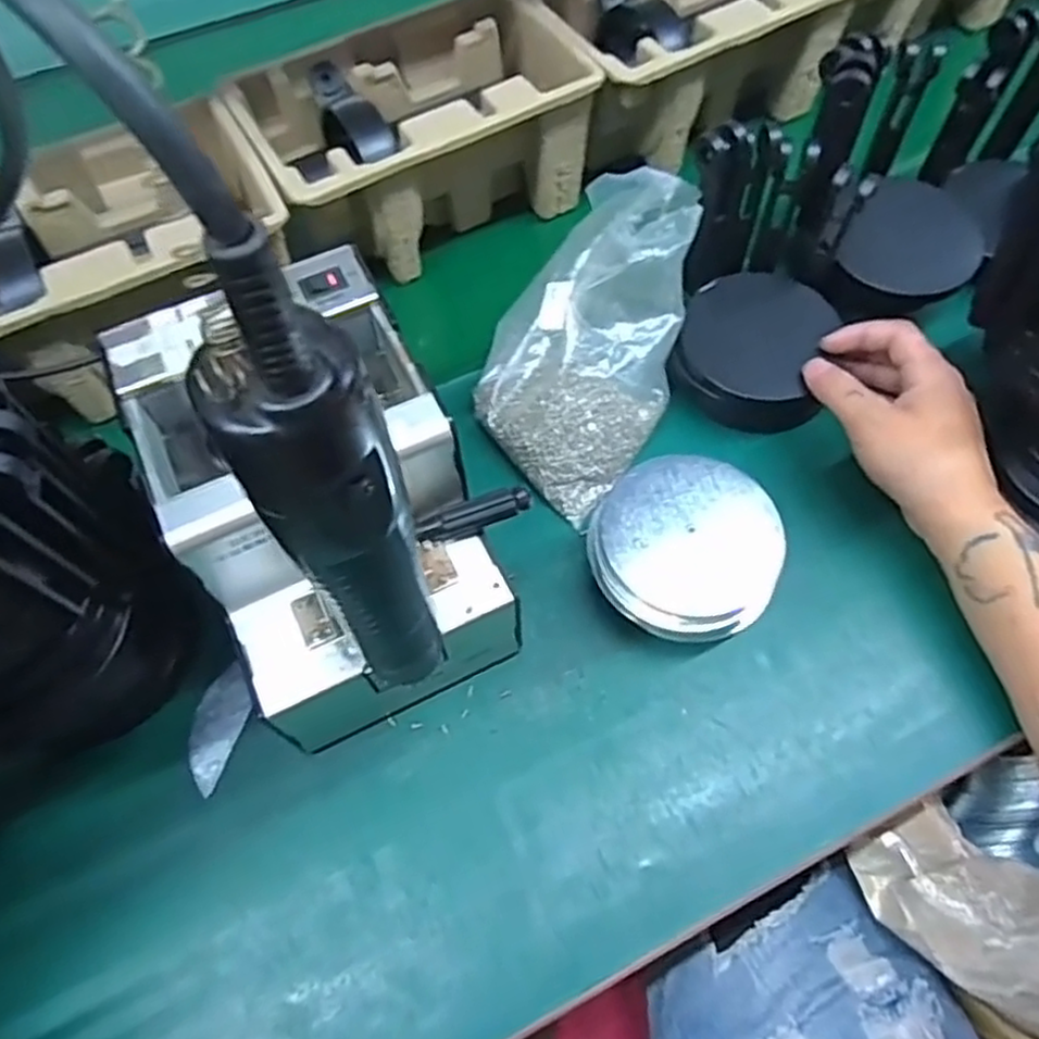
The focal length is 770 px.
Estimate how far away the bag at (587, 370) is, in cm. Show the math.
Endpoints: (698, 188), (515, 467)
Real size ≈ 20.0 cm
Apparent size = sqrt((698 - 515)^2 + (467 - 188)^2) = 334 px
Depth = focal length * real size / apparent size = 770 * 20.0 / 334 = 46.1 cm
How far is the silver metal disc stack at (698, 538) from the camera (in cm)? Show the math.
Endpoints: (586, 548), (786, 548)
Real size ≈ 11.1 cm
Apparent size = 786 - 586 = 200 px
Depth = focal length * real size / apparent size = 770 * 11.1 / 200 = 42.7 cm
